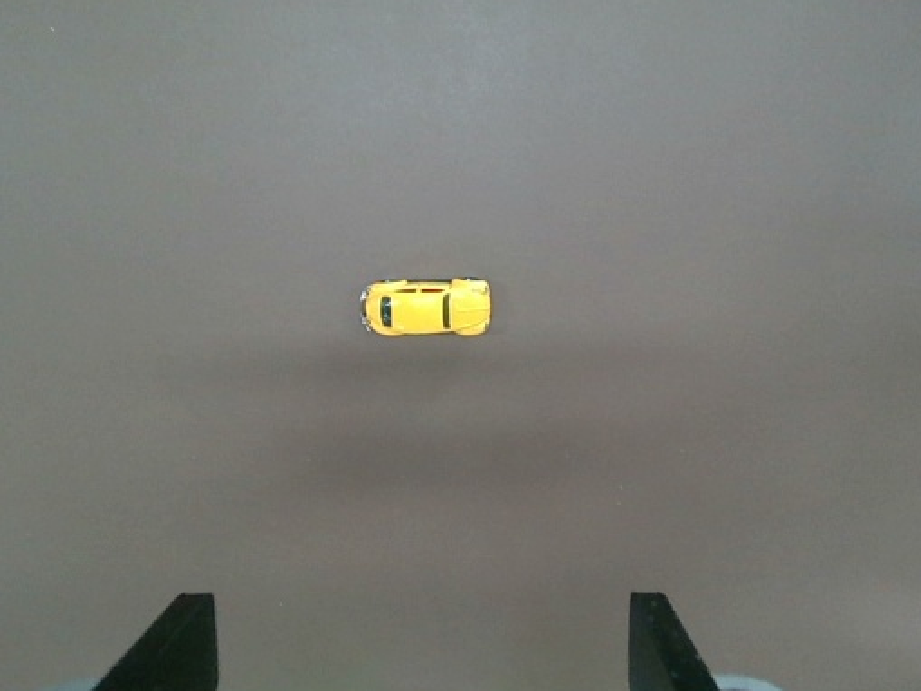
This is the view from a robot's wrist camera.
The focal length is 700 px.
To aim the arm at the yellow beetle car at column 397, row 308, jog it 1.9 inches to the left and 2.0 inches up.
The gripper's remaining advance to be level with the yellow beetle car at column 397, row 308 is 16.5 inches.
